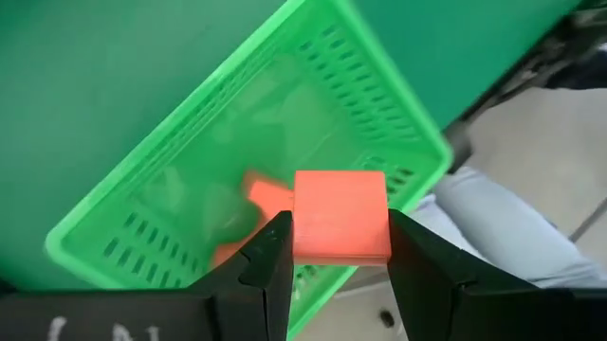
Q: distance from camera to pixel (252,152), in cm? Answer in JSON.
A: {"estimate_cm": 18.3}
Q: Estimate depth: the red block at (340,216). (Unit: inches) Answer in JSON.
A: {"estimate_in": 3.9}
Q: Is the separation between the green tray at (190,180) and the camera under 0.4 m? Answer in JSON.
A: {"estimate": true}
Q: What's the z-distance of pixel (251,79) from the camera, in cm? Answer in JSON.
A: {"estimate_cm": 17.2}
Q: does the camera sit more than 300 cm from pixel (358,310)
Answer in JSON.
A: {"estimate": false}
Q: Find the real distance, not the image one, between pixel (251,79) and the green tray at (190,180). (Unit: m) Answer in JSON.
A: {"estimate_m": 0.067}
